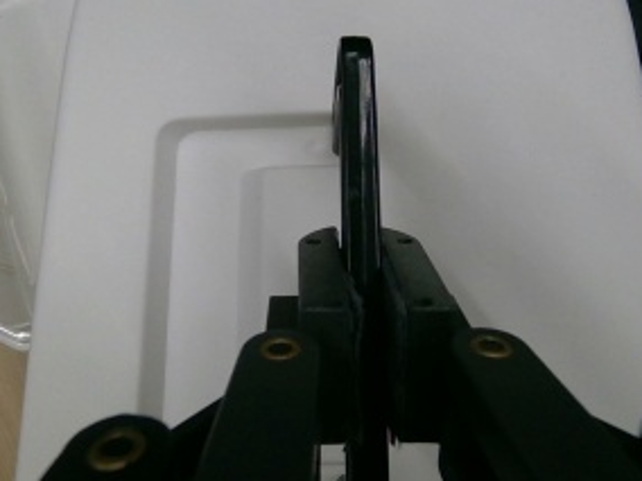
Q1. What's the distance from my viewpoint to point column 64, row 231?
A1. That's 17 cm.

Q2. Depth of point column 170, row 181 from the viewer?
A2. Roughly 18 cm from the viewpoint.

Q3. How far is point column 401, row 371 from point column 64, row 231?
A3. approx 14 cm

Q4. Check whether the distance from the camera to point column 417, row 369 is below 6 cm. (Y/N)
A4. N.

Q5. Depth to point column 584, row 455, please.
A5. I'd say 5 cm.

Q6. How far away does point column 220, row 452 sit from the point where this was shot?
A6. I'd estimate 5 cm.

